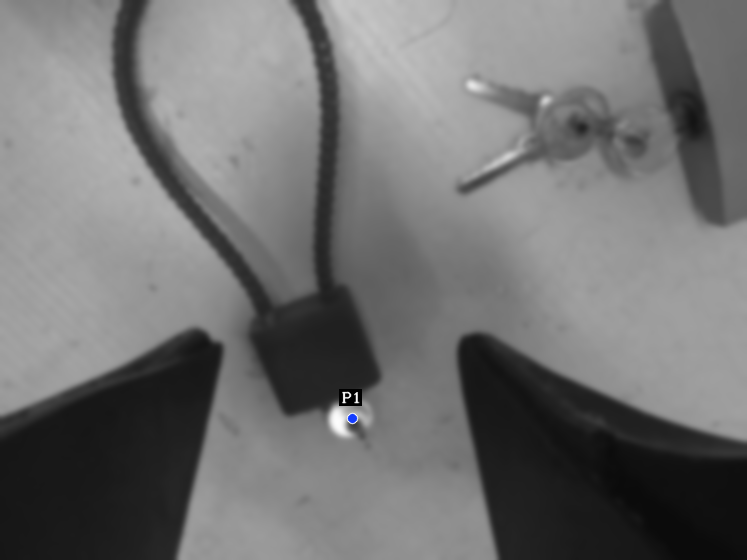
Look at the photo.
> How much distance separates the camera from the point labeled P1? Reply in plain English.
It's roughly 0.180 m from the lens.
